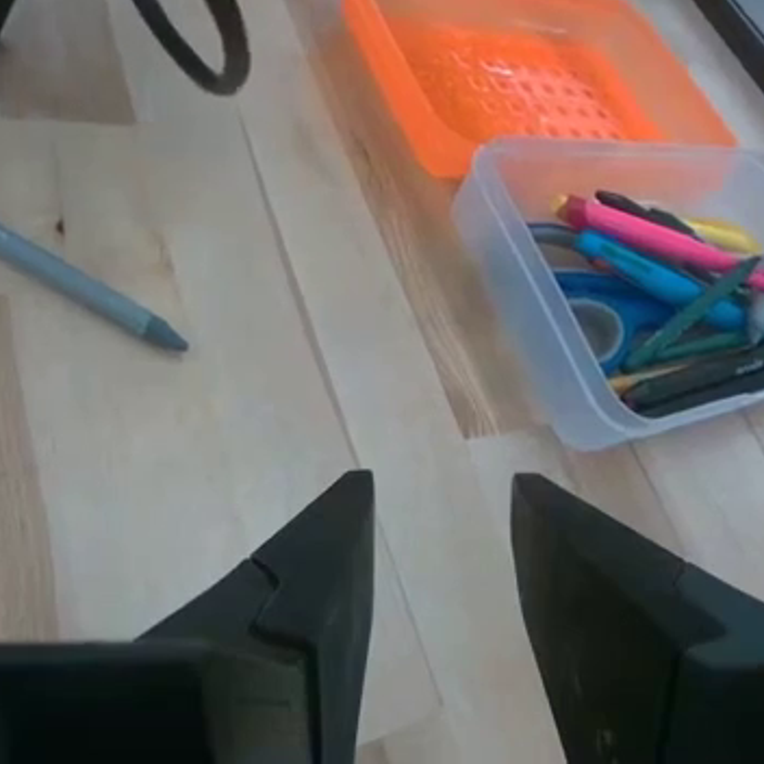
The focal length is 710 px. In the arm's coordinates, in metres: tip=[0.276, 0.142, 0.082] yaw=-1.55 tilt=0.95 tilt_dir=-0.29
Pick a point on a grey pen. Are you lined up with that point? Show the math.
Grey pen: at (53, 265)
Where the gripper would land if it went straight down: (261, 623)
Offset right in the picture ~ -0.076 m
Offset up in the picture ~ 0.100 m
Picture right, in the arm's axes = (cos(yaw), sin(yaw)) = (cos(-1.55), sin(-1.55)) = (0.021, -1.000)
Picture up, in the arm's axes = (-sin(yaw), cos(yaw)) = (1.000, 0.021)
Move = offset right * picture right + offset up * picture up = -0.076 * (0.021, -1.000) + 0.100 * (1.000, 0.021) = (0.098, 0.078) m
Target = tip + move = (0.276, 0.142) + (0.098, 0.078) = (0.374, 0.220) m
Length of the move = sqrt(0.098**2 + 0.078**2) = 0.125 m
Lined up (within 0.02 m)? 0.125 >= 0.02, so no
